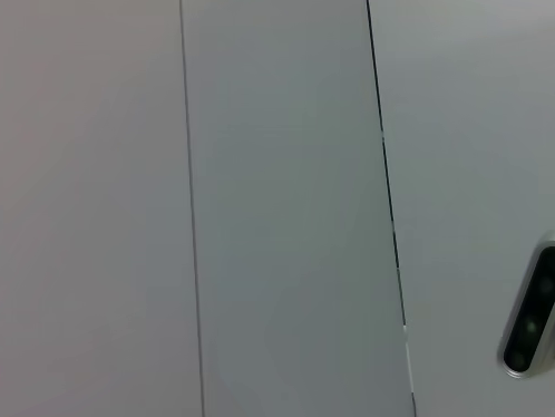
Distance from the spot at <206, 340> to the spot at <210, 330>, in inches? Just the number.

0.4

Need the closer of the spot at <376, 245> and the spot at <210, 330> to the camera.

spot at <210, 330>

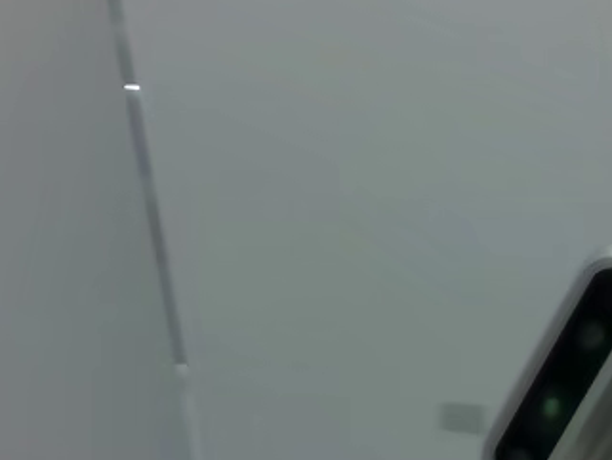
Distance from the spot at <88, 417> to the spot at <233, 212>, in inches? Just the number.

8.2

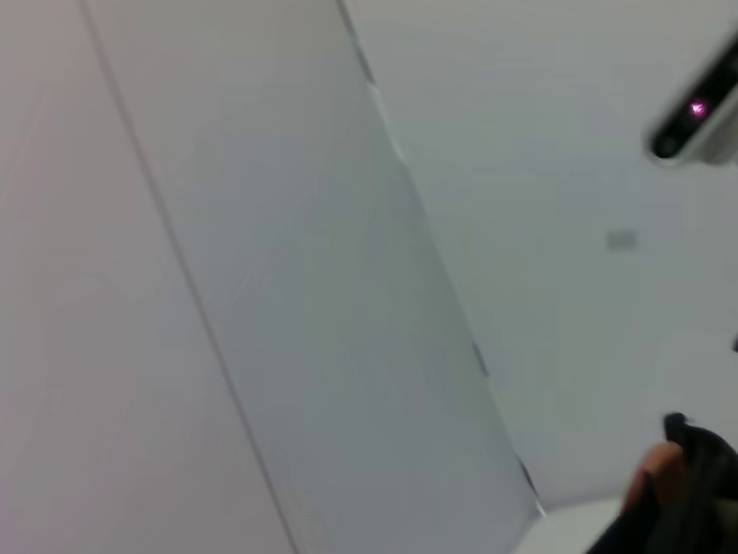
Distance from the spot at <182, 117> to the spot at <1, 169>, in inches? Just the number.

7.3

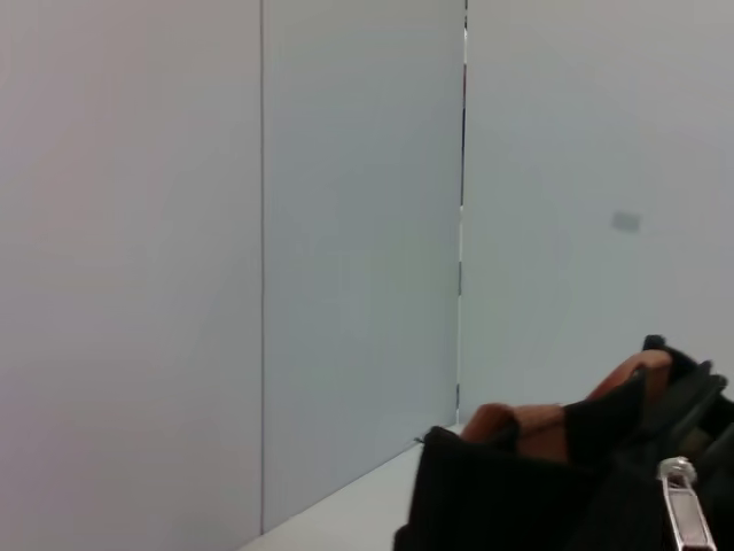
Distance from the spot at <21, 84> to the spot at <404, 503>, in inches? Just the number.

18.8

